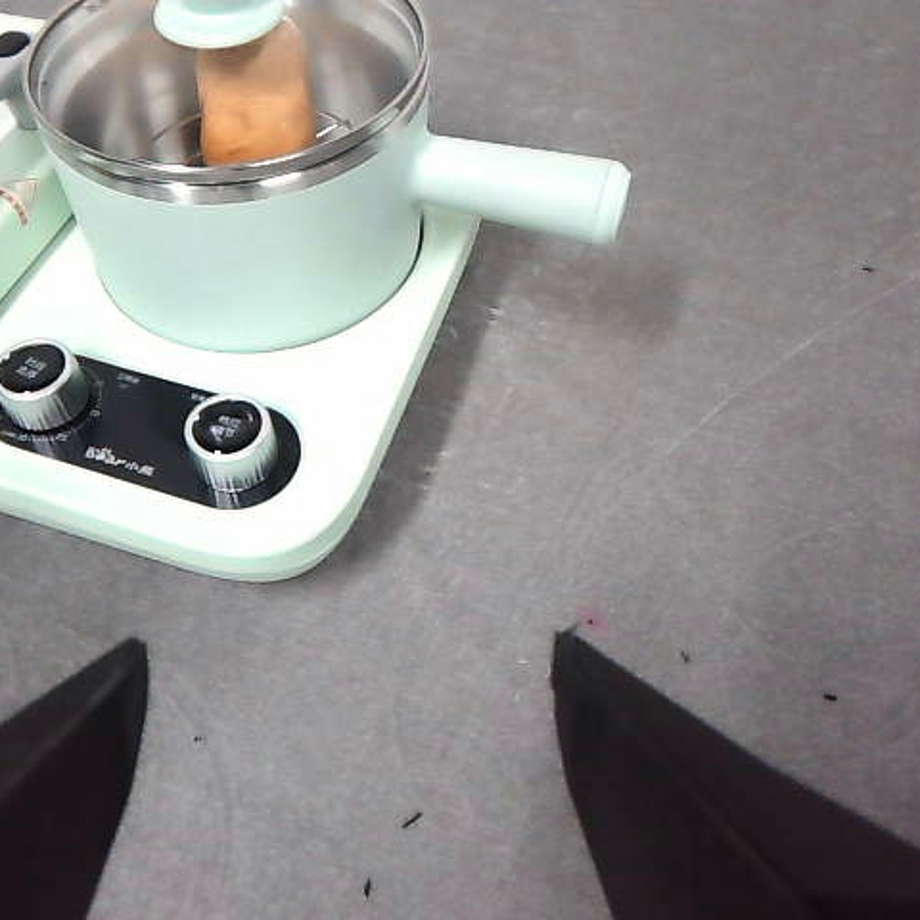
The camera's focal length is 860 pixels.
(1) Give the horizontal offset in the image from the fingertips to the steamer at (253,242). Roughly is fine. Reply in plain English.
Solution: Measured left/right from the fingertips, the steamer at (253,242) sits 4 cm to the left.
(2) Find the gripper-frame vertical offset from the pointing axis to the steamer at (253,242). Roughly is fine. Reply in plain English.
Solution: The TCP, moving up or down in the tool frame to center on the steamer at (253,242), needs to go 3 cm up.
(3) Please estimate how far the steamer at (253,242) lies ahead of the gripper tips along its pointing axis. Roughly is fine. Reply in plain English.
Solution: The forward offset of the steamer at (253,242) from the gripper's fingertips along the approach axis is 22 cm.
